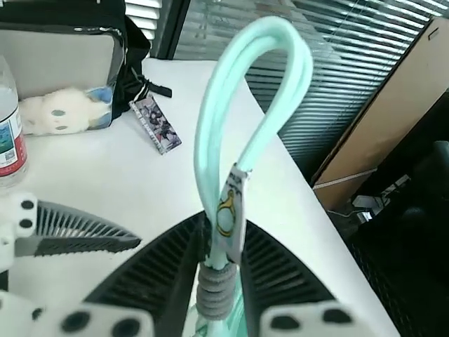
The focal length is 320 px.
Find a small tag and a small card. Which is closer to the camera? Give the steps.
Small tag: at (231, 219), depth ≈ 11.6 cm
Small card: at (156, 126), depth ≈ 52.4 cm
Depths: 11.6 < 52.4
Closer: small tag
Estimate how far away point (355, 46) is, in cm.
88.8
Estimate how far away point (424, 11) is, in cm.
86.0
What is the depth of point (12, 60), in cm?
34.6
